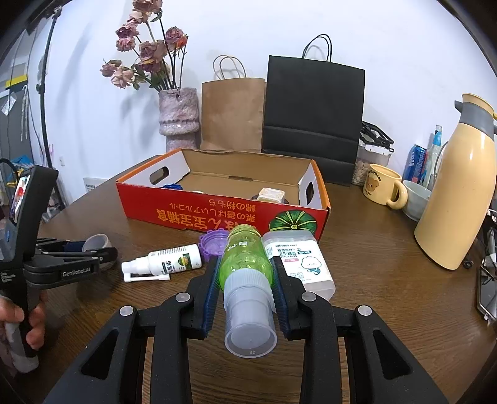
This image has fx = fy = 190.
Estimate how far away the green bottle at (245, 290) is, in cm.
8.7
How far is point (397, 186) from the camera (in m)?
0.34
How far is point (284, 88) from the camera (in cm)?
39.6
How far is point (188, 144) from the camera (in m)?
0.56
